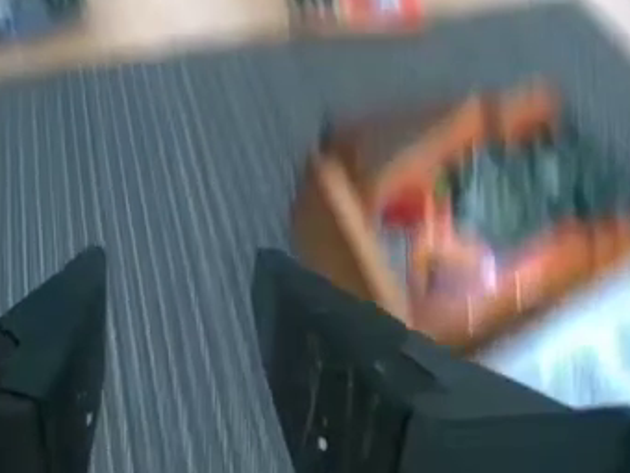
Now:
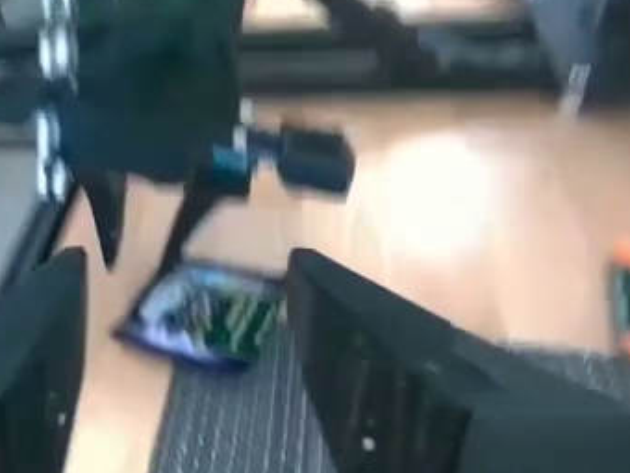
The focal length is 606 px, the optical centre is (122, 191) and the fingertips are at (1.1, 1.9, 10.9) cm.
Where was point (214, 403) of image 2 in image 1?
[39, 101]
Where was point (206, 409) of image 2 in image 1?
[33, 108]
